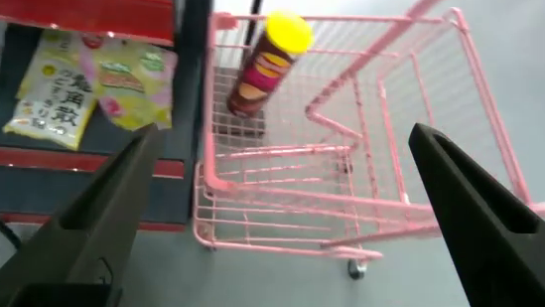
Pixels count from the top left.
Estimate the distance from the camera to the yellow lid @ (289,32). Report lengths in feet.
1.5
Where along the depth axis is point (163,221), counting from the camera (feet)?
3.2
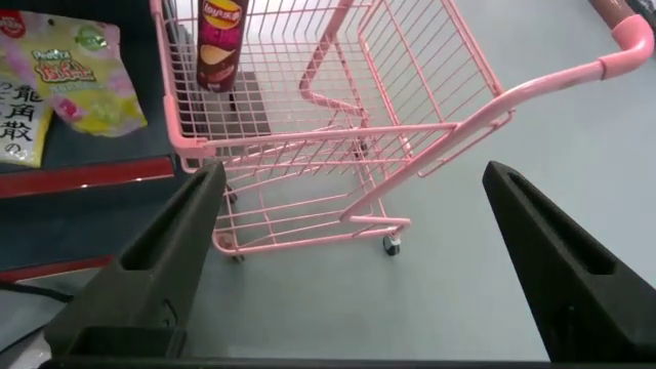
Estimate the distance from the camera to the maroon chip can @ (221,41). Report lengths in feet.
1.6
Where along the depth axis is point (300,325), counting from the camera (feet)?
3.4
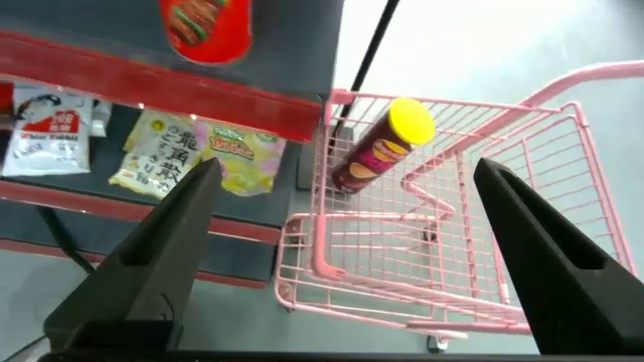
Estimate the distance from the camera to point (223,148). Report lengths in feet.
1.9
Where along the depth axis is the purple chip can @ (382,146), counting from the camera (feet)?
1.5
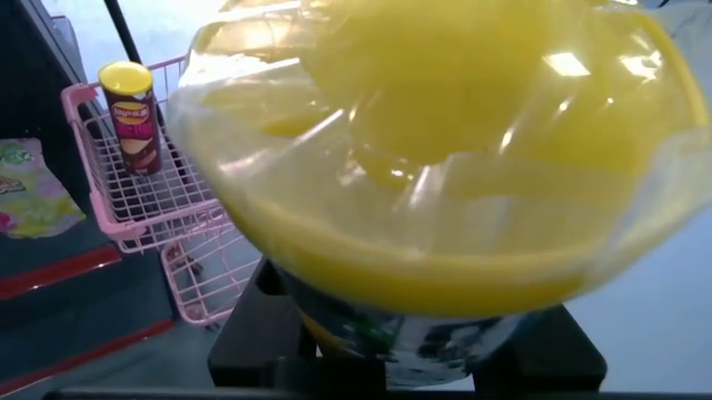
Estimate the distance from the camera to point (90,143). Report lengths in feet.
2.1
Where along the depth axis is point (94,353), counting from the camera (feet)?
3.2
